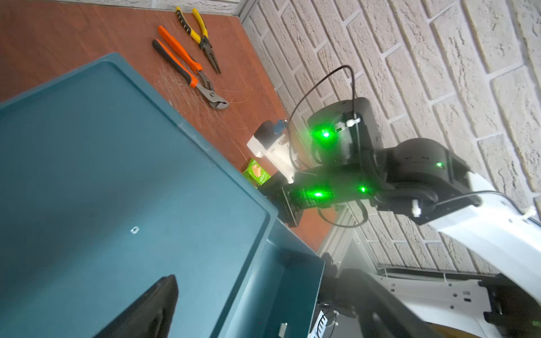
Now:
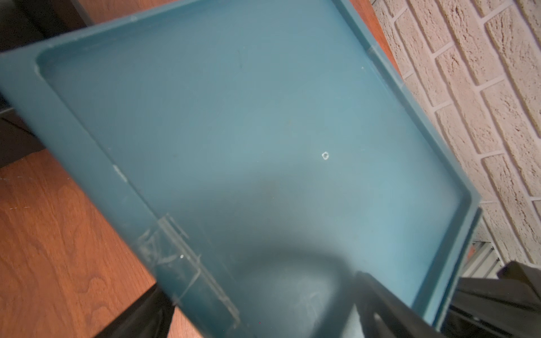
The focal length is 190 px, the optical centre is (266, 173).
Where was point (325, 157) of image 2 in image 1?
[134, 231]
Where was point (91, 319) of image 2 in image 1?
out of view
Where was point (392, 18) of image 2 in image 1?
[260, 36]
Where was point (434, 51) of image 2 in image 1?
[292, 69]
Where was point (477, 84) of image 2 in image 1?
[320, 95]
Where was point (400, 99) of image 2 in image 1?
[210, 159]
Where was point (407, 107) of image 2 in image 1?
[216, 164]
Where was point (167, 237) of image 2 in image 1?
out of view
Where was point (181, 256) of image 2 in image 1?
out of view
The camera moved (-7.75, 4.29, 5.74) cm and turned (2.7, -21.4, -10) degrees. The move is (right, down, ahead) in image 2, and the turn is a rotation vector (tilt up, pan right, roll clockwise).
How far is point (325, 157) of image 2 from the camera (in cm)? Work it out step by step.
Match in image 1: (134, 231)
Lens distortion: small
Corrected for the turn = (134, 231) rotated by (-2.7, 21.4, 10) degrees = (213, 216)
Disparity in x = 213 - 325 = -112 px
Pixels from centre = 213 - 266 = -53 px
Depth = (focal length * move right - pixels from centre * move ahead) / disparity = (190 * (-7.75) - (-53) * 5.74) / (-112) = (-1472.5 - (-304.22)) / (-112) = -1168.28 / (-112) = 10.4 cm
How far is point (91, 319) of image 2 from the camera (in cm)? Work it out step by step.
Match in image 1: out of view, so can't triangulate
Estimated depth: about 22.4 cm
